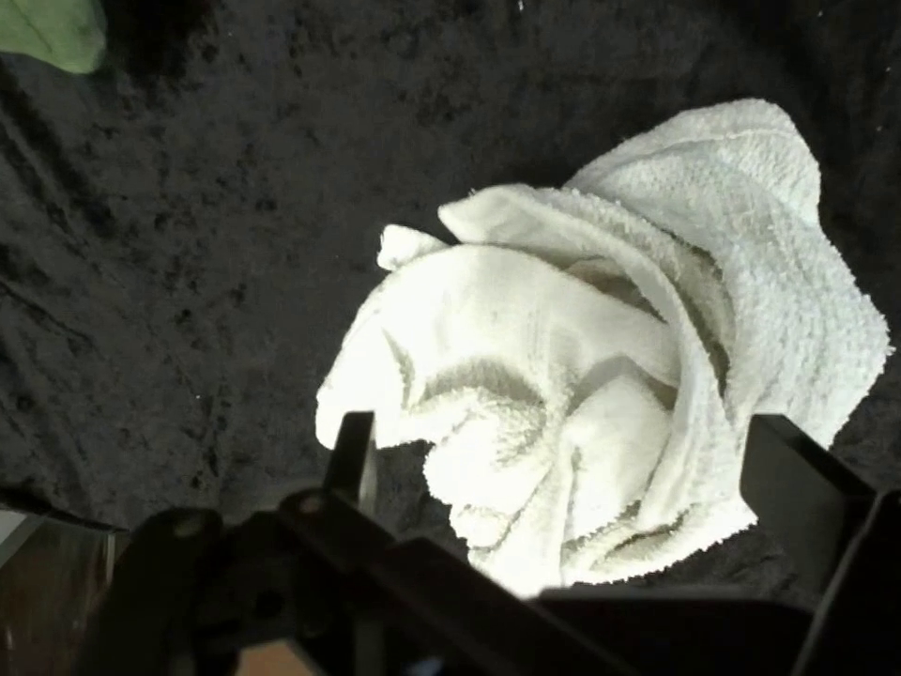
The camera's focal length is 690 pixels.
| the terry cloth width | 6 inches |
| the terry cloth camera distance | 8 inches |
